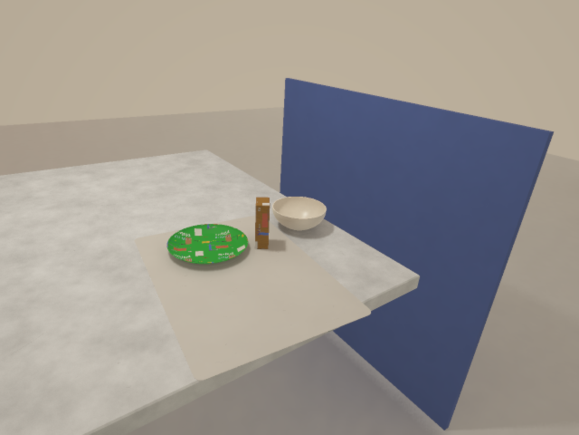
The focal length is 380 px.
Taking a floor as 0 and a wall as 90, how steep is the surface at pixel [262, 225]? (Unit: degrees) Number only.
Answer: 90
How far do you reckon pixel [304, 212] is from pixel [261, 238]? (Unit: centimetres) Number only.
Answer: 17.1
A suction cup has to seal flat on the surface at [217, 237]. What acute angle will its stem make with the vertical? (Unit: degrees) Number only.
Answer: 1
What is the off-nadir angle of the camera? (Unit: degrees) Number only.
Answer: 64
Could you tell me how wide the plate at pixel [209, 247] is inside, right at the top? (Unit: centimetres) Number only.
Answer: 14.7
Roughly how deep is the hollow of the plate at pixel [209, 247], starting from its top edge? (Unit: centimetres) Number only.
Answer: 1.2
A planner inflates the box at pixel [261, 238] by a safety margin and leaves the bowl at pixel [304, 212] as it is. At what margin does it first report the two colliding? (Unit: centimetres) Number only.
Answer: 3.4
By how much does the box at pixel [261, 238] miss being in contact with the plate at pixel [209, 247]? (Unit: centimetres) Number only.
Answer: 1.3
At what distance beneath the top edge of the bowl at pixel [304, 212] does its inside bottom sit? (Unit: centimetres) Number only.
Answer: 4.2
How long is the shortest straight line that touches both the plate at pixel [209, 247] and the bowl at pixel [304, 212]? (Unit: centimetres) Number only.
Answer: 7.8
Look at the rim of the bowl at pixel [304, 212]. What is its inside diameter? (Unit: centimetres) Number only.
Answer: 11.2
